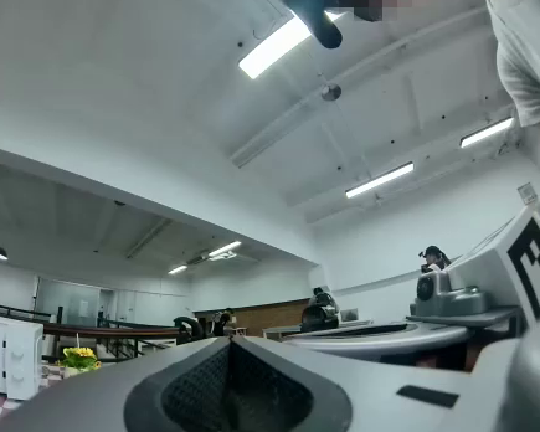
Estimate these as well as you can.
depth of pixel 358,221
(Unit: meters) approx. 4.254 m
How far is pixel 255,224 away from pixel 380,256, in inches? approx. 110.2 in
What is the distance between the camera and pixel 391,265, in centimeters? approx. 357.8 cm
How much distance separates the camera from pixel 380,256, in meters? approx. 3.756 m
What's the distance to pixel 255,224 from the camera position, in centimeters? approx. 279.1 cm
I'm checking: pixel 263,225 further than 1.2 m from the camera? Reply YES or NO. YES
